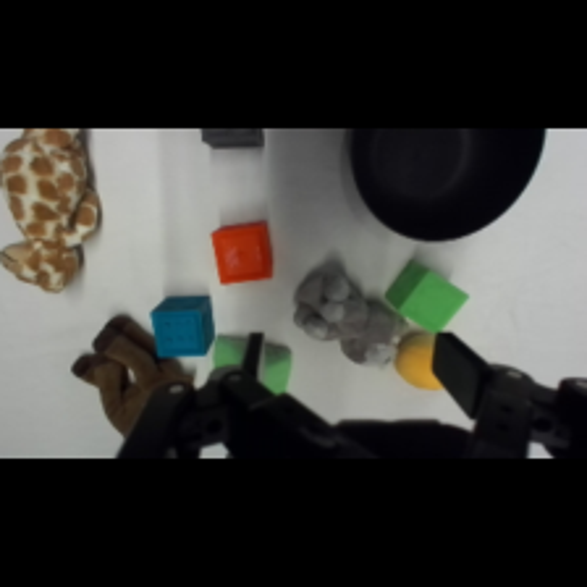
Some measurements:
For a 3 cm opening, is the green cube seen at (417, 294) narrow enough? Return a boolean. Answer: False
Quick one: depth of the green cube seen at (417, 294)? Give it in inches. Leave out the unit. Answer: 13.5
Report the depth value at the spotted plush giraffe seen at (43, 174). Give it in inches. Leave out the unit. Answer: 11.4
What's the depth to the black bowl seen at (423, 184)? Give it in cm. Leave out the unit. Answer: 35.4
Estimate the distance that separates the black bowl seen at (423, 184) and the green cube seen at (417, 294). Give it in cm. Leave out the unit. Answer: 12.4
